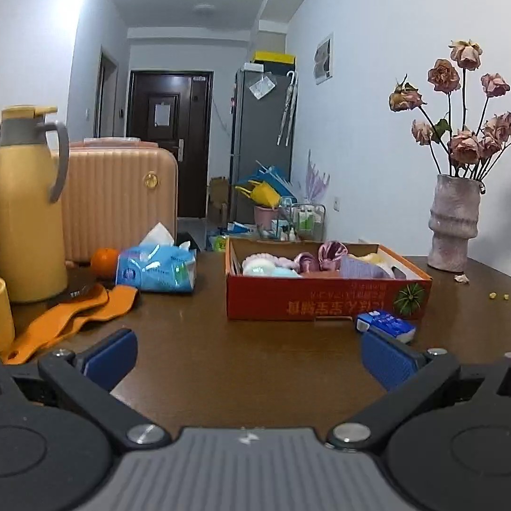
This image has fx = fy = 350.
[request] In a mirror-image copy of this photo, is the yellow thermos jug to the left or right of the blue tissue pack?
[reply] right
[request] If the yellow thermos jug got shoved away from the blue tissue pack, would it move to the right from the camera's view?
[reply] no
